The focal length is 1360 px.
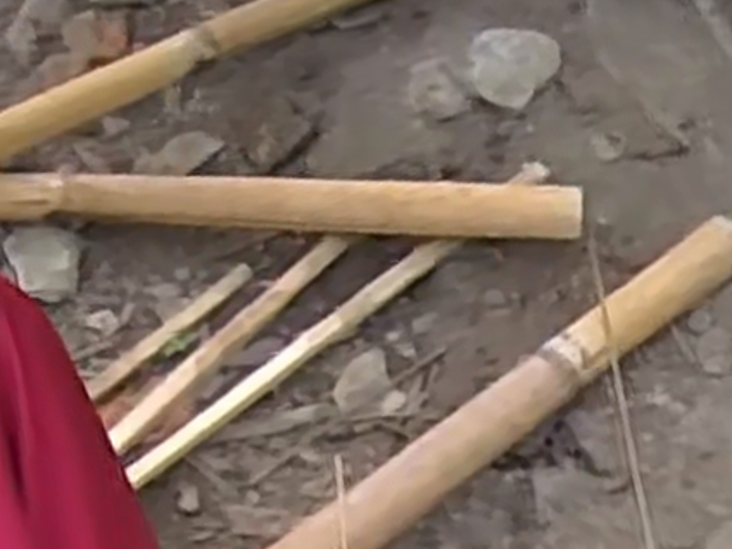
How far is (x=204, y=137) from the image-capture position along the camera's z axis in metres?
1.03

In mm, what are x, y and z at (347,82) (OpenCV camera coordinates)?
(-14, -146, 1033)

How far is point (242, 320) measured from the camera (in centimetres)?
94.8

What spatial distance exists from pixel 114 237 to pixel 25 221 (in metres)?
0.07

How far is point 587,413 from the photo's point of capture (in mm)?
883

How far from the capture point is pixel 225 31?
3.297 ft

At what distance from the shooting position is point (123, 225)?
3.272 feet

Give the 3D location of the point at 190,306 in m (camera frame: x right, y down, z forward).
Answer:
(-0.127, 0.023, 0.975)

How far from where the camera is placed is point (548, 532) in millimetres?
863

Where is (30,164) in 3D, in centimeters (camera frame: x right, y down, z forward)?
(-25.9, -8.4, 104.2)

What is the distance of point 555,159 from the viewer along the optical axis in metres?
0.98

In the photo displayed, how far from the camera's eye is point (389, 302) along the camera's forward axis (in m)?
0.95

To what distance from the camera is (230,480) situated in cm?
90.3

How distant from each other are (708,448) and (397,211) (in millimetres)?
257

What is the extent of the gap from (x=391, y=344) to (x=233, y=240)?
5.58 inches
